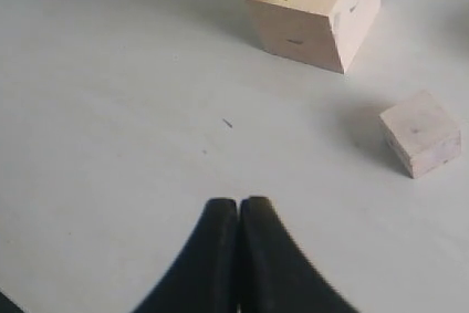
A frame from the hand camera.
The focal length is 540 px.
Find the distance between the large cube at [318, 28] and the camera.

17.0 inches

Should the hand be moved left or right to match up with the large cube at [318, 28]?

right

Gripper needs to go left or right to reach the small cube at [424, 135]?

right

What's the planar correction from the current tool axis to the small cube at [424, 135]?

right by 5.3 inches; down by 3.5 inches

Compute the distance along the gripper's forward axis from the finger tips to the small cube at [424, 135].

9.4 inches

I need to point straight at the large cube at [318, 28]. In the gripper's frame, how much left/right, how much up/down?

right by 2.8 inches; down by 1.3 inches

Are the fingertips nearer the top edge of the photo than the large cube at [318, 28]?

no

